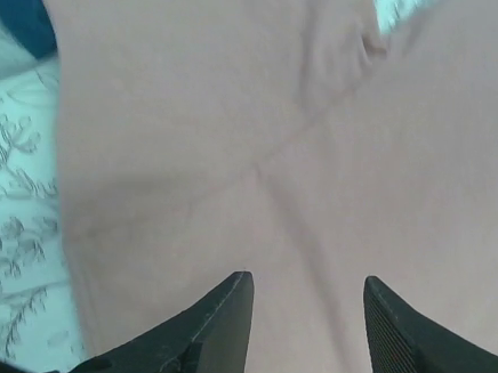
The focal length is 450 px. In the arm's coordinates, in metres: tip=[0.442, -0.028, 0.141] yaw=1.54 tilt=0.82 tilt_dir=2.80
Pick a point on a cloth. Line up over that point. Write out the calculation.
Cloth: pixel (481, 157)
Going straight down, the gripper lands at: (241, 239)
Gap right in the image ~ 0.166 m
Gap up in the image ~ 0.052 m
Image right, in the arm's axes = (cos(yaw), sin(yaw)) = (cos(1.54), sin(1.54)) = (0.031, 1.000)
Image up, in the arm's axes = (-sin(yaw), cos(yaw)) = (-1.000, 0.031)
Move = gap right * image right + gap up * image up = 0.166 * (0.031, 1.000) + 0.052 * (-1.000, 0.031) = (-0.047, 0.168) m
Goal = tip + move = (0.442, -0.028) + (-0.047, 0.168) = (0.395, 0.140) m
Length of the move = sqrt((-0.047)**2 + 0.168**2) = 0.174 m
Lined up to begin with (within 0.02 m)? 0.174 >= 0.02, so no
